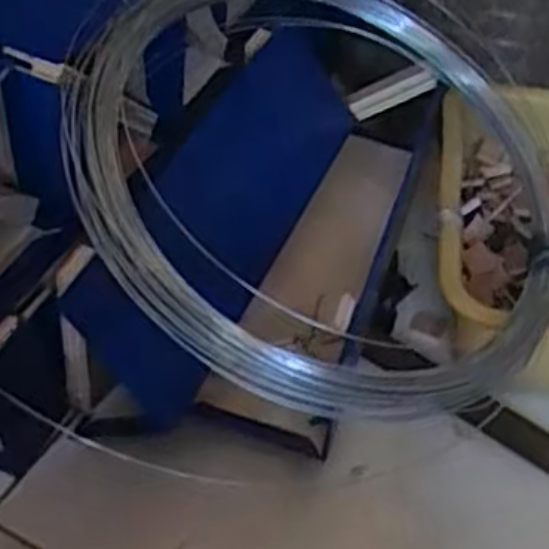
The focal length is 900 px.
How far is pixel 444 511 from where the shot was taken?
0.645 metres

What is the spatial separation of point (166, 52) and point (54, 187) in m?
0.124

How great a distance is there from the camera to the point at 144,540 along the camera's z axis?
0.640m

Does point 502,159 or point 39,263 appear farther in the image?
point 502,159

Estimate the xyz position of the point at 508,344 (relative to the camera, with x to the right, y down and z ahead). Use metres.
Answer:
(0.143, 0.043, 0.551)

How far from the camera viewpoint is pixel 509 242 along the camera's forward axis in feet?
2.266

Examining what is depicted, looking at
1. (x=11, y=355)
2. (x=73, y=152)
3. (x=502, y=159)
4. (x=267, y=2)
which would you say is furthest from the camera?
(x=502, y=159)

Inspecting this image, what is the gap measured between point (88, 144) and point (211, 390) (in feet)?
0.684

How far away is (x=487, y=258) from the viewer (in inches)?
27.07

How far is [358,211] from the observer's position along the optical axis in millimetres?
780

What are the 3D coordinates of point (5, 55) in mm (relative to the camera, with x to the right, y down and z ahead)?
(-165, -134, 546)

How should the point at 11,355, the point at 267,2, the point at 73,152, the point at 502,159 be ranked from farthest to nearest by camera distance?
the point at 502,159 > the point at 267,2 > the point at 11,355 > the point at 73,152

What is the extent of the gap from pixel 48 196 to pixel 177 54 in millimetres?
139

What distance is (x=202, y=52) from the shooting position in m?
0.773

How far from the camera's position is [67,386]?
605 mm

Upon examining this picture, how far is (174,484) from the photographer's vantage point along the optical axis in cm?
64.2

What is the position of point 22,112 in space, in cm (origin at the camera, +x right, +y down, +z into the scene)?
(-16.1, -10.5, 57.5)

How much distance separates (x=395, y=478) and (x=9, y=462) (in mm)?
267

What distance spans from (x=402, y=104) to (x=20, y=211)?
346mm

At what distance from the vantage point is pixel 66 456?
631 millimetres

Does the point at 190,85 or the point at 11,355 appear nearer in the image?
the point at 11,355

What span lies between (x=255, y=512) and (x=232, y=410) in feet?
0.240
